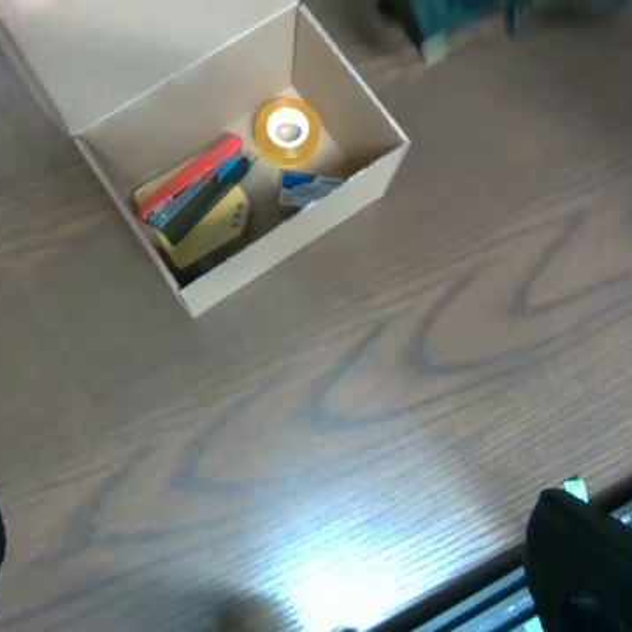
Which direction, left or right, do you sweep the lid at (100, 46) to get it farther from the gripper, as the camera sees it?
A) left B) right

A)

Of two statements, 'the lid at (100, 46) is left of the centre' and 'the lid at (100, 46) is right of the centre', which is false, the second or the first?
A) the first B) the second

B)

